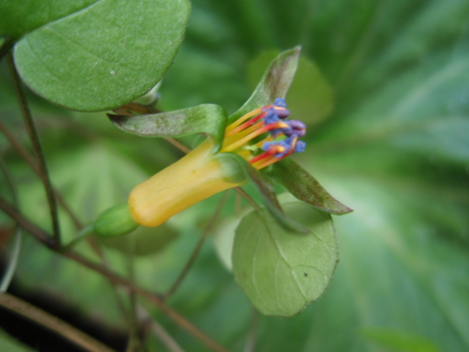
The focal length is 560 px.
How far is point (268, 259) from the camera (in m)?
0.072
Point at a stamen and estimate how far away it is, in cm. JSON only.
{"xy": [254, 135], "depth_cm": 6.7}
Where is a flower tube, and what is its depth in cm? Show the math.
Location: (212, 169)
Edges: (133, 214), (300, 122)
Apparent span = √((300 − 133)² + (214 − 122)²) = 191 px
Actual span ≈ 2.3 cm
Depth = focal length × actual span ÷ apparent span = 560 × 2.3 ÷ 191 = 6.7 cm
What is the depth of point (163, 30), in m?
0.064
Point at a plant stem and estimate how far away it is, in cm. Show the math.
Location: (37, 149)
Edges: (9, 53), (59, 246)
Apparent span = √((59 − 9)² + (246 − 53)²) = 199 px
Actual span ≈ 2.7 cm
Depth = focal length × actual span ÷ apparent span = 560 × 2.7 ÷ 199 = 7.6 cm
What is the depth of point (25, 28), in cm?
6.7
